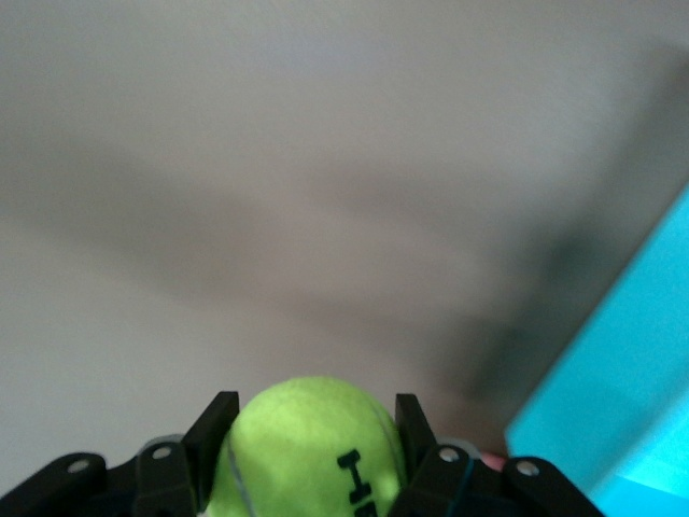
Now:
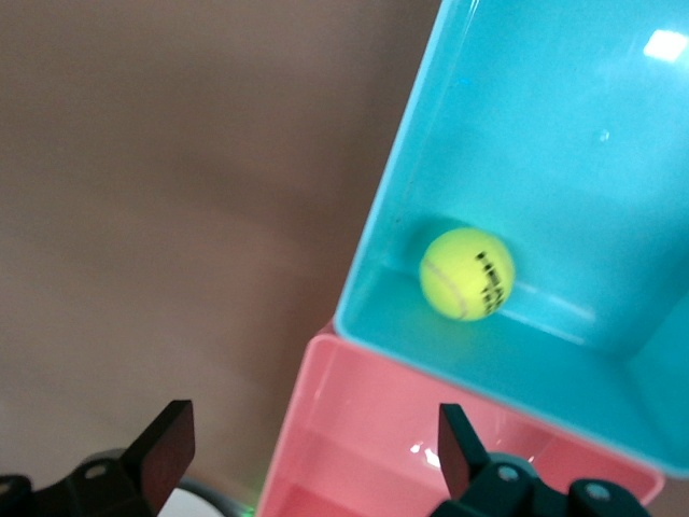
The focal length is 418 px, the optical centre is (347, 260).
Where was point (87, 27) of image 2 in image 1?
[179, 156]
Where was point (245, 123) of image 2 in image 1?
[354, 289]
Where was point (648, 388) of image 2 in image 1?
out of view
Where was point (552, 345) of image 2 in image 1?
out of view
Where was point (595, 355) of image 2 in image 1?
out of view
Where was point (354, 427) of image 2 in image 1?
out of view
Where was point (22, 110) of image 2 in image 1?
[51, 223]
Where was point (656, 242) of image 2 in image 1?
out of view
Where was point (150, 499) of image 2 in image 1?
on the gripper
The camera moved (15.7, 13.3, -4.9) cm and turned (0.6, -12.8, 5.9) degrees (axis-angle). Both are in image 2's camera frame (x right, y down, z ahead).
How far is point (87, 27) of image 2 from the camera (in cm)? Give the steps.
Match in image 1: (179, 156)
Lens distortion: small
Corrected for the turn = (179, 156) rotated by (-0.6, 12.8, -5.9) degrees = (271, 179)
Disparity in x = 271 − 87 = 184 px
Pixels from centre = 271 − 347 = -76 px
Depth = (focal length × move right − pixels from centre × move ahead) / disparity = (418 × 15.7 − (-76) × (-4.9)) / 184 = (6562.6 − 372.4) / 184 = 6190.2 / 184 = 33.6 cm
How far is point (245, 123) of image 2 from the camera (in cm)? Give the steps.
Match in image 1: (354, 289)
Lens distortion: small
Corrected for the turn = (354, 289) rotated by (-0.6, 12.8, -5.9) degrees = (453, 289)
Disparity in x = 453 − 245 = 208 px
Pixels from centre = 453 − 347 = 106 px
Depth = (focal length × move right − pixels from centre × move ahead) / disparity = (418 × 15.7 − 106 × (-4.9)) / 208 = (6562.6 − (-519.4)) / 208 = 7082 / 208 = 34.0 cm
